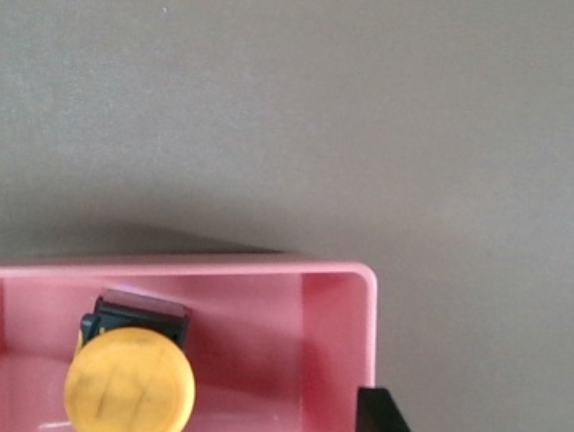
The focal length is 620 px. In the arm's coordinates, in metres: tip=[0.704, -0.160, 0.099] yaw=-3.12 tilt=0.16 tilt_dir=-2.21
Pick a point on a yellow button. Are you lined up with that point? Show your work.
Yellow button: at (129, 391)
Where the gripper would land: (176, 375)
Offset right in the image ~ -0.014 m
Offset up in the image ~ -0.004 m
Image right, in the arm's axes = (cos(yaw), sin(yaw)) = (cos(-3.12), sin(-3.12)) = (-1.000, -0.022)
Image up, in the arm's axes = (-sin(yaw), cos(yaw)) = (0.022, -1.000)
Move = offset right * image right + offset up * image up = -0.014 * (-1.000, -0.022) + (-0.004) * (0.022, -1.000) = (0.014, 0.004) m
Goal = tip + move = (0.704, -0.160) + (0.014, 0.004) = (0.718, -0.156) m
Length of the move = sqrt(0.014**2 + 0.004**2) = 0.015 m
Lined up (within 0.02 m)? 0.015 < 0.02, so yes
